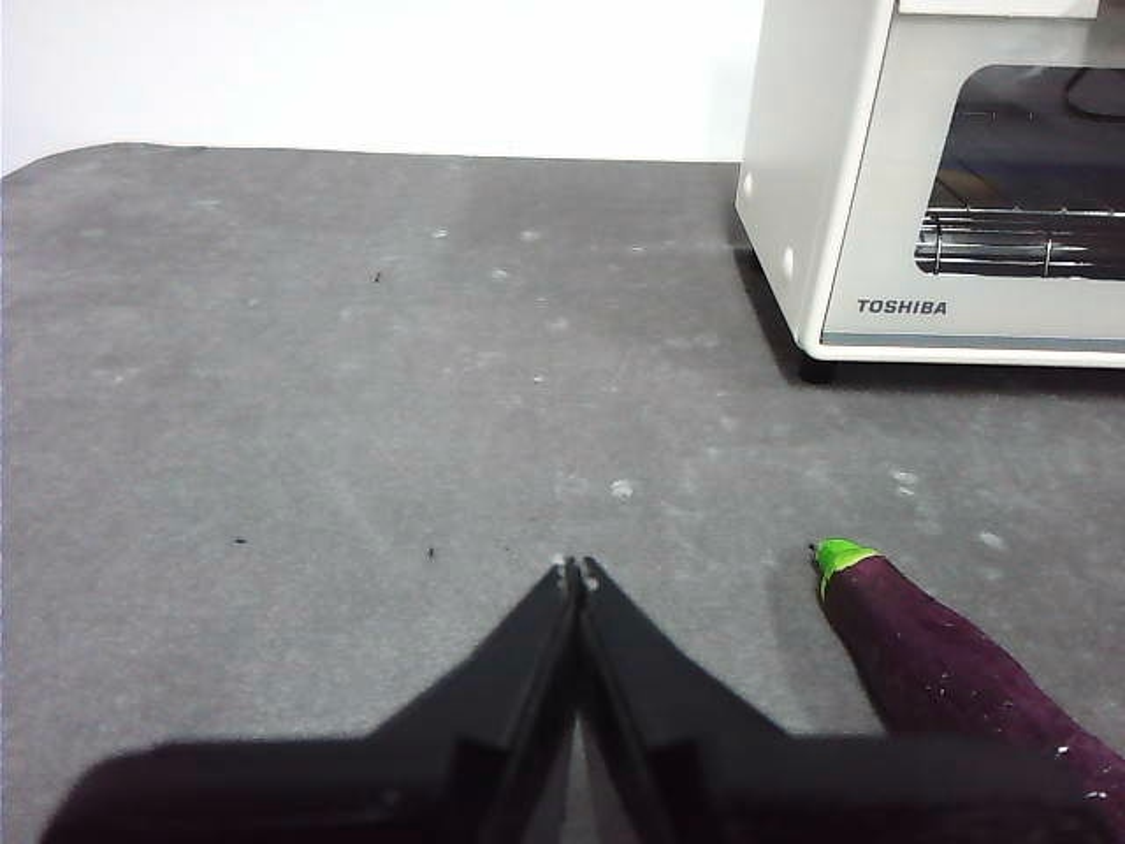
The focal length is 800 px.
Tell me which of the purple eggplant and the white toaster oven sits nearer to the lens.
The purple eggplant.
